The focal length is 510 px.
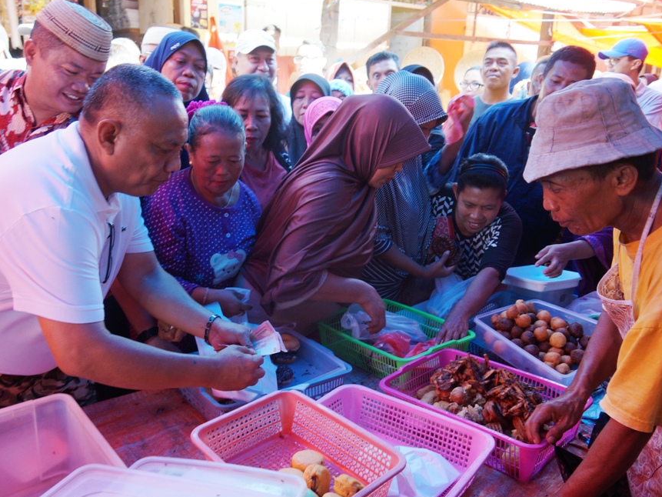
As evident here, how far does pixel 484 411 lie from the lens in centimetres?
177

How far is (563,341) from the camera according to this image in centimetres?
234

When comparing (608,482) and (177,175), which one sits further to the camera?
(177,175)

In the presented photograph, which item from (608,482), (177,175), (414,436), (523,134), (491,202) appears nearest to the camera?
(608,482)

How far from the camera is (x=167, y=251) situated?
2.15 meters

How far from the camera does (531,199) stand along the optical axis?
3395 mm

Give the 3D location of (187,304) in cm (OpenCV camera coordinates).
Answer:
(-52, 20, 182)

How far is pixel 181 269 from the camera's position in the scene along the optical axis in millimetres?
2180

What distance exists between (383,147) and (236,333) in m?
1.17

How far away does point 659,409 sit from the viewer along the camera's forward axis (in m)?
1.22

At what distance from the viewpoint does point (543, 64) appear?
405 cm

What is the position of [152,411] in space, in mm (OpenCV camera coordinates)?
(-648, 591, 1818)

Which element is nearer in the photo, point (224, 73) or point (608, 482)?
point (608, 482)

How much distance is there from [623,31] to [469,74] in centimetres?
612

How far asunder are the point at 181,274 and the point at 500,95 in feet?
12.3

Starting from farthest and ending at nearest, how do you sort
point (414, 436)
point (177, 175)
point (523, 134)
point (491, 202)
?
point (523, 134)
point (491, 202)
point (177, 175)
point (414, 436)

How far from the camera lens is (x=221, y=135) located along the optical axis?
2.17 metres

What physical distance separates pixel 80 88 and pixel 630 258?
2085mm

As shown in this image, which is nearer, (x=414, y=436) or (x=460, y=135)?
(x=414, y=436)

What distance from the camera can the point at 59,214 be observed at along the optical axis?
45.7 inches

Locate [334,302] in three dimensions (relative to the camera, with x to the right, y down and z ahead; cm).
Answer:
(2, 27, 248)

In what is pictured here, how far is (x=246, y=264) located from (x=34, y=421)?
119 centimetres

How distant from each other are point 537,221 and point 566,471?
2202mm
